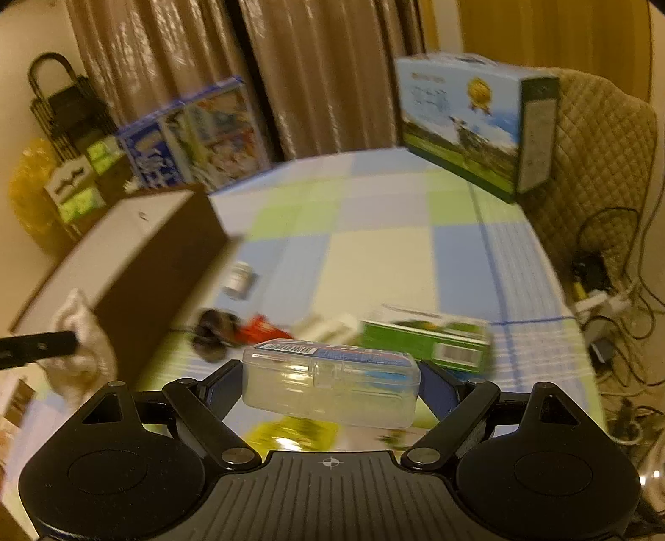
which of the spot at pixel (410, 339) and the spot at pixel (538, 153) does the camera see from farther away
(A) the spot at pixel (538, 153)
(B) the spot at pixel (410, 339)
A
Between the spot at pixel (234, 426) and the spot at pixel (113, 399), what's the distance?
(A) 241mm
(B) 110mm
A
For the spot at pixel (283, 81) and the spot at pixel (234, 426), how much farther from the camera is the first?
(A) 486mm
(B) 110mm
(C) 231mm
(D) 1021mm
D
